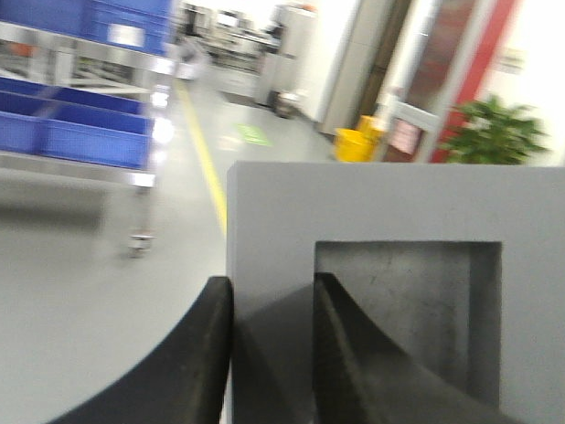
As seen in the photo, which lies farther from the camera: pixel (x=117, y=261) or pixel (x=101, y=212)? Reply in plain English. -> The more distant is pixel (x=101, y=212).
Depth reading at pixel (x=37, y=326)? Reply in plain English. -> About 153 cm.
What's the camera depth reading for pixel (x=90, y=239)? Reply in plain English. -> Looks like 211 cm.
